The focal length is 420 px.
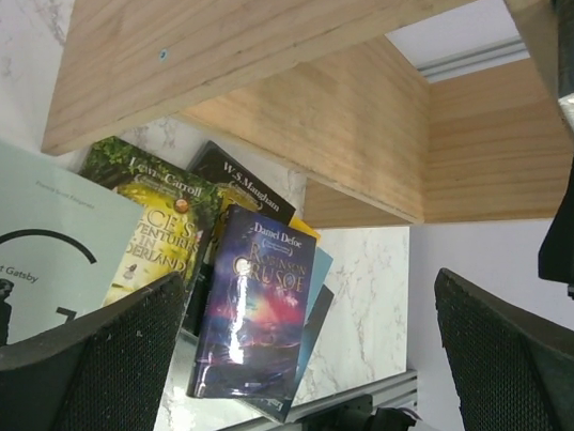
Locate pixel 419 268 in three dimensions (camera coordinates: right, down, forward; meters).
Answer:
(0.313, 0.126, 0.972)

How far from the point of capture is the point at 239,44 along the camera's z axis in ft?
0.730

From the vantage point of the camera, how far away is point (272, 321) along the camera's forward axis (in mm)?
521

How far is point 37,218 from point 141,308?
1.067 ft

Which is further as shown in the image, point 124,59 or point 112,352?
point 124,59

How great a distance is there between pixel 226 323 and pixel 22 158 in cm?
25.5

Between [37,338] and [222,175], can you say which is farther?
[222,175]

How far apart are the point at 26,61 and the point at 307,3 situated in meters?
0.341

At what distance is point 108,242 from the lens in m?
0.414

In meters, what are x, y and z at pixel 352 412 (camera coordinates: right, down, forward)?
(0.112, 0.338, 0.705)

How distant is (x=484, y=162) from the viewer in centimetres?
49.8

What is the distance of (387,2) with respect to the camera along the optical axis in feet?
0.523

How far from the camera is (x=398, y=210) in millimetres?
489

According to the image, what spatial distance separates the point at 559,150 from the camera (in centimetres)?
43.9

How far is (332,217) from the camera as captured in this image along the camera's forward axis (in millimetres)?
642

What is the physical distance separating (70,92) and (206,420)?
41.2cm

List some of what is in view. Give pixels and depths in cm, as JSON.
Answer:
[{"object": "purple book", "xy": [253, 318], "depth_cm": 50.2}, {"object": "pale green book", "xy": [28, 275], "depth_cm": 37.1}, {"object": "green-gold book", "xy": [161, 221], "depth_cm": 46.6}, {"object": "black book", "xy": [236, 173], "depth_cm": 55.3}]

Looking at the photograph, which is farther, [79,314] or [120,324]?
[79,314]
